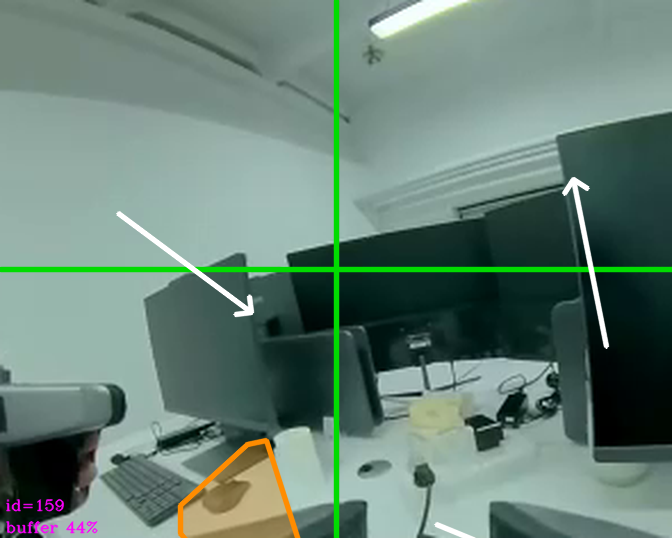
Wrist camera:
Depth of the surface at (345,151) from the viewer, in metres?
3.76 metres.

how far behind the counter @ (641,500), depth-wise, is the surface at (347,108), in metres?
3.68 metres.

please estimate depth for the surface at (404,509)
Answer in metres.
0.42 metres.

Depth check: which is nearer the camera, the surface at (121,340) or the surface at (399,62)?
The surface at (121,340).

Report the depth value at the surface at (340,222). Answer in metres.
3.37 metres.

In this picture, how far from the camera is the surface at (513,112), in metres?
2.84 metres.

